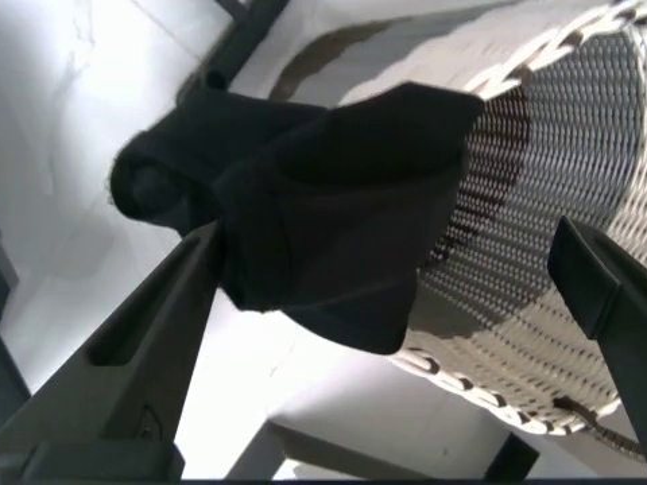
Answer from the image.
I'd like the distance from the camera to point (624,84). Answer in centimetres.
Approximately 45.6 cm
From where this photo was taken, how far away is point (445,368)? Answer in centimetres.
Approximately 24.0 cm
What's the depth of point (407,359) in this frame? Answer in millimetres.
Approximately 228 mm
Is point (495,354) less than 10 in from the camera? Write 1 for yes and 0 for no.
0
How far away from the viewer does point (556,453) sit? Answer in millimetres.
Approximately 920 mm
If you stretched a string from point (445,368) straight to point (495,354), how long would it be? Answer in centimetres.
Approximately 19.2 cm
